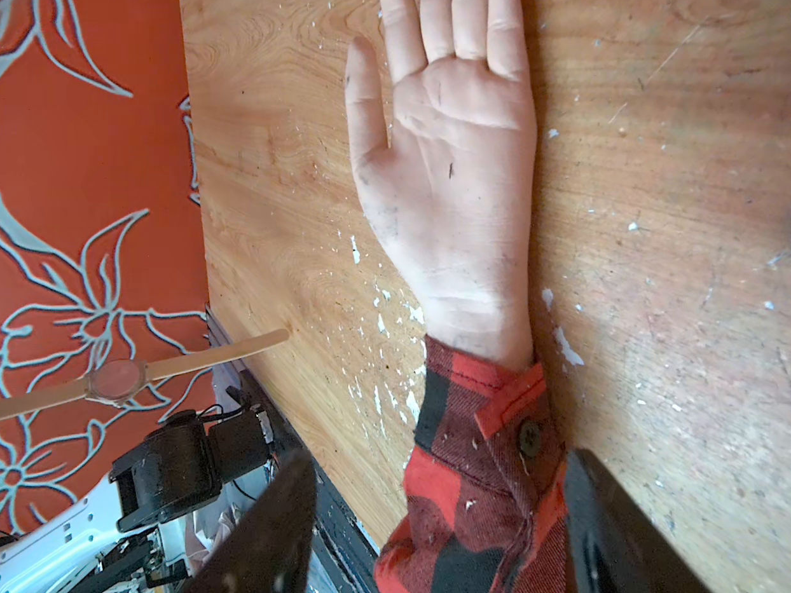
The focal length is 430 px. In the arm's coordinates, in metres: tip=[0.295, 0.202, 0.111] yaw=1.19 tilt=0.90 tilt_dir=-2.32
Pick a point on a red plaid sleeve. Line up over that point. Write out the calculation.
Red plaid sleeve: pixel (477, 548)
Going straight down, the gripper lands at: (647, 348)
Error right in the image ≈ -0.040 m
Error up in the image ≈ -0.081 m
Image right, in the arm's axes = (cos(yaw), sin(yaw)) = (cos(1.19), sin(1.19)) = (0.372, 0.928)
Image up, in the arm's axes = (-sin(yaw), cos(yaw)) = (-0.928, 0.372)
Move = error right · image right + error up · image up = -0.040 · (0.372, 0.928) + (-0.081) · (-0.928, 0.372) = (0.060, -0.067) m
New position = tip + move = (0.295, 0.202) + (0.060, -0.067) = (0.355, 0.135) m
Distance to move = √(0.060² + (-0.067)²) = 0.090 m
Lined up before the move (within 0.02 m)? 0.090 ≥ 0.02, so no
